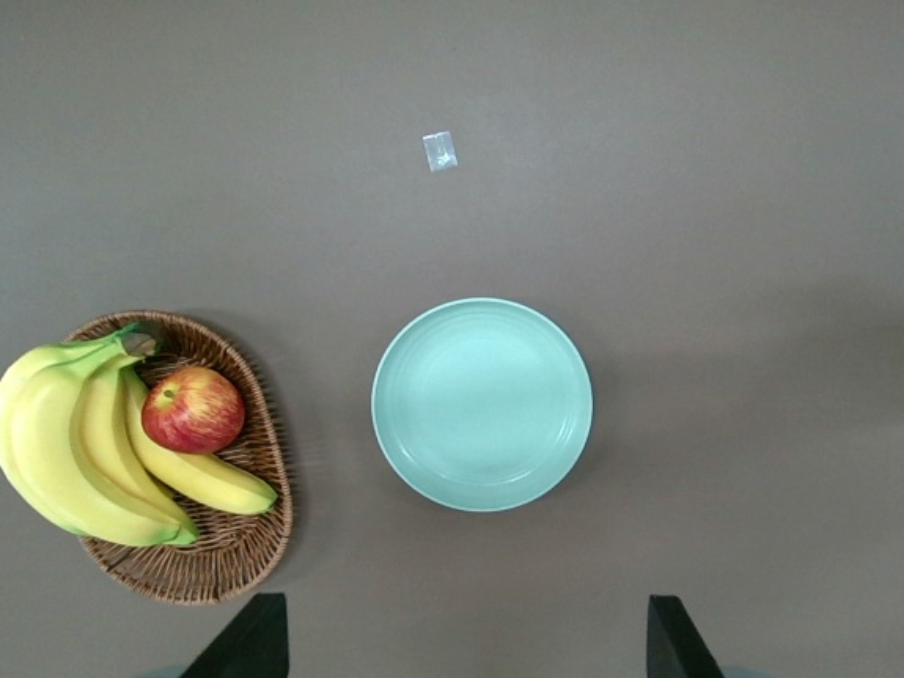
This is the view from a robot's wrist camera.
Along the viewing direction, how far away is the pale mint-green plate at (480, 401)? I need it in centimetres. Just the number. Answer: 56.9
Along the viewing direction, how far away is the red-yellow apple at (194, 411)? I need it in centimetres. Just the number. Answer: 49.6
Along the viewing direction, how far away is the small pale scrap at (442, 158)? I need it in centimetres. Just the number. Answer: 52.8
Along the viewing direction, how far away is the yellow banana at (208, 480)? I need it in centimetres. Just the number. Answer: 53.1
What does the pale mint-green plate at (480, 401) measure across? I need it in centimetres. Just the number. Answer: 19.8
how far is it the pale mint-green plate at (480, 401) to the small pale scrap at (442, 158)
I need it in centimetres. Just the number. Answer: 21.9
